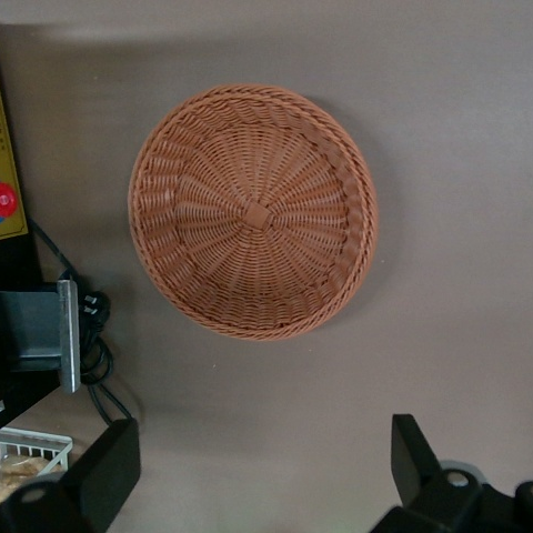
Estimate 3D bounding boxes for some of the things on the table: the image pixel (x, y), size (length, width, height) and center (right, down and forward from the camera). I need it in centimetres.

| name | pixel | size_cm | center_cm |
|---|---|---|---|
| brown wicker basket | [253, 211] | [28.3, 28.1, 5.9] | [-1.2, -5.8, 52.5] |

